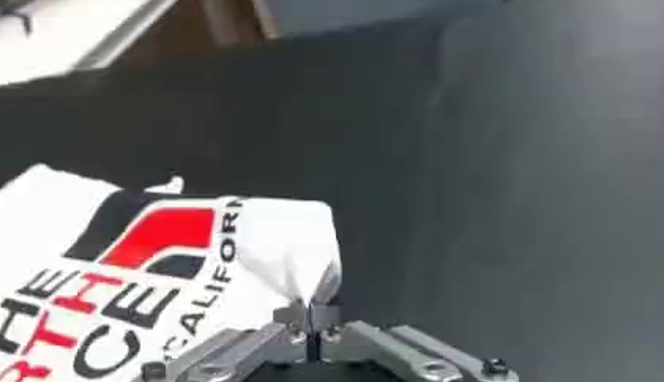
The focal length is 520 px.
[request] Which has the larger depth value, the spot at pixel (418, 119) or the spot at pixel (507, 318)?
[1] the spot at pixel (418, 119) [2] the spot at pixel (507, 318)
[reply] 1
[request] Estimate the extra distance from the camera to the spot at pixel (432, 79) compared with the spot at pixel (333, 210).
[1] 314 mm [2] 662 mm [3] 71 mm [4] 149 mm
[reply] 3
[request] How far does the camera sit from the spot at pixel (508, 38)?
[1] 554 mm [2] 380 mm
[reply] 2
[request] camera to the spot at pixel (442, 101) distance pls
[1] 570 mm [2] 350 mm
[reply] 2
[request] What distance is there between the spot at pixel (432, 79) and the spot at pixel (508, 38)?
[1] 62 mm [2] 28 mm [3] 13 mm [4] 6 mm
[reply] 1
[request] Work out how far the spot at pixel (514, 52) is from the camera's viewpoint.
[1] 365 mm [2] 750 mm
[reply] 1
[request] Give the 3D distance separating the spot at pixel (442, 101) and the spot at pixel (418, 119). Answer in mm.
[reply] 22 mm
